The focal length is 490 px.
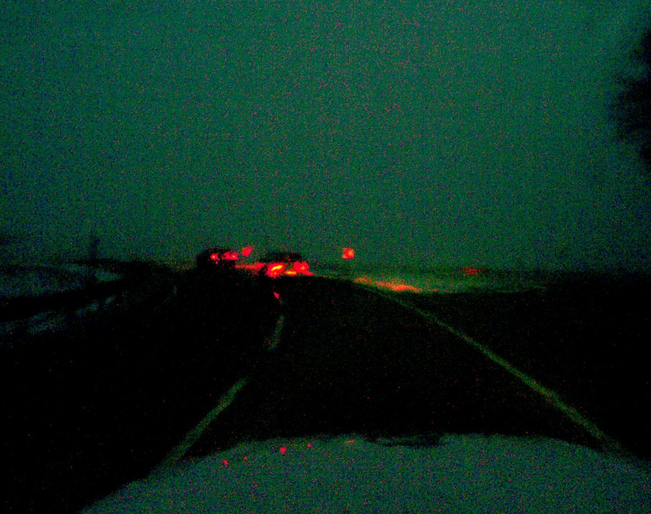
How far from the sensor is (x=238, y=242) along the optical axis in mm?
40254

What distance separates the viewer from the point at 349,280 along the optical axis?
22.6 meters

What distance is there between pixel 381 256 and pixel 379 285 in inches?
201

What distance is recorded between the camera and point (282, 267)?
22038 mm

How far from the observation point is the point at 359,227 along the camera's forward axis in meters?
25.2

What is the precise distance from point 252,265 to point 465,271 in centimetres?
2257

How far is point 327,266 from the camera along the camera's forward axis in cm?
2535

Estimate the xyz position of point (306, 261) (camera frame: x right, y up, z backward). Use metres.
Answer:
(-0.80, -0.21, -22.24)

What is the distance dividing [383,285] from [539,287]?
738 centimetres

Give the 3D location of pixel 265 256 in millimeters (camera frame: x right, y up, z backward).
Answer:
(-4112, 58, -36016)

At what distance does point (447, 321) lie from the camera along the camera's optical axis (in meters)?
10.1

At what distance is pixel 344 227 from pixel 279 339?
54.0 ft

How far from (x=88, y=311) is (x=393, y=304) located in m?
7.49

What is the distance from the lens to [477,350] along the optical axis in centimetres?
732

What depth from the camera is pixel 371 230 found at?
25.1 metres

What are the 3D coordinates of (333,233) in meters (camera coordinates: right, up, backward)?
(0.45, 1.16, -25.34)

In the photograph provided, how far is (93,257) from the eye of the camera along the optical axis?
1244 centimetres
